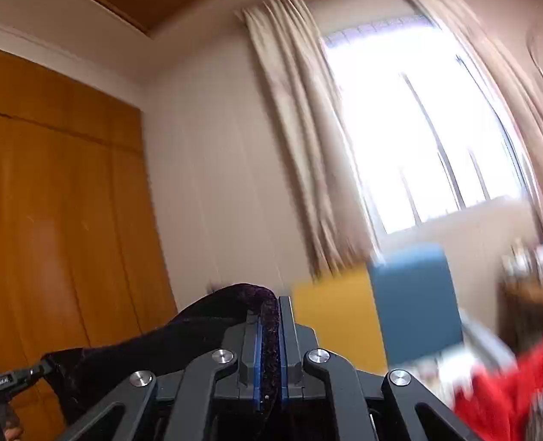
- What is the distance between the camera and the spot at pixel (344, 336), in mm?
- Roughly 1131 mm from the viewpoint.
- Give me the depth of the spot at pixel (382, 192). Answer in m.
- The camera is 1.522 m from the spot at pixel (382, 192).
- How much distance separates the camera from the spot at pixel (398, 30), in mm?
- The spot at pixel (398, 30) sits about 1481 mm away.
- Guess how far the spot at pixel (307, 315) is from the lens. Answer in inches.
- Somewhere near 48.8 in.
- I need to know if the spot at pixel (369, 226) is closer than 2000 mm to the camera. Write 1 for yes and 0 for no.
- 1
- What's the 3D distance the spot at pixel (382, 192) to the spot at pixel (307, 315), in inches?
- Roughly 34.1 in.
